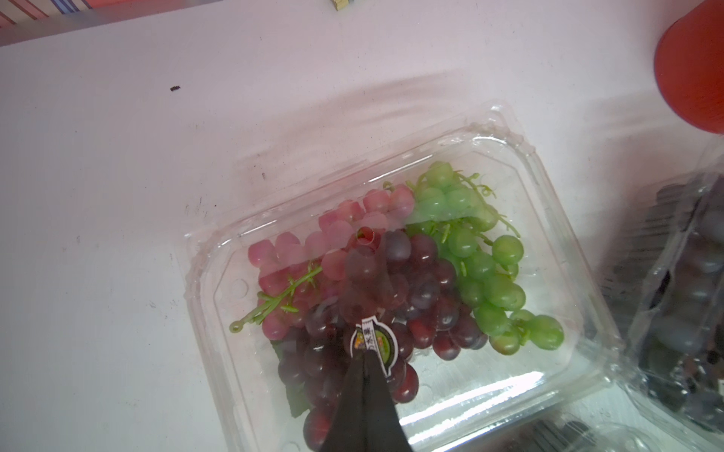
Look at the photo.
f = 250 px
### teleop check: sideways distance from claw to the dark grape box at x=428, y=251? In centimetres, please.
From here, 3.9 cm to the right.

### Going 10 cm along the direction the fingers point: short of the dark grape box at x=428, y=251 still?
No.

